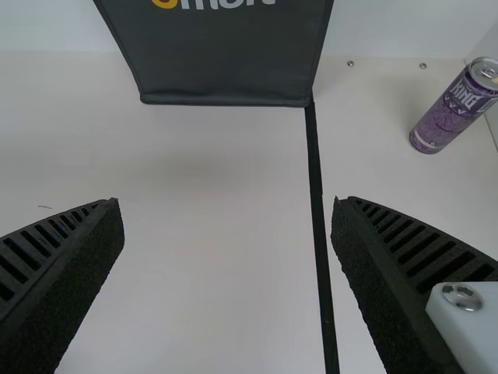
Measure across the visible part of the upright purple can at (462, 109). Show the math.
Actual size ≈ 5.6 cm
Endpoints: (443, 93), (475, 120)
Apparent size = √((475 − 443)² + (120 − 93)²) = 42 px
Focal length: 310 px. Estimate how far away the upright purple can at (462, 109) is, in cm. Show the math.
Depth = focal length × actual size / apparent size = 310 × 5.6 / 42 = 41.3 cm
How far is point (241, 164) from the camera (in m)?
0.491
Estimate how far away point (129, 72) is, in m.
0.568
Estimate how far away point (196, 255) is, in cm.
43.1
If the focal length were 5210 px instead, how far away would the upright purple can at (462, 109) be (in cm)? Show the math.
Depth = focal length × actual size / apparent size = 5210 × 5.6 / 42 = 694.7 cm
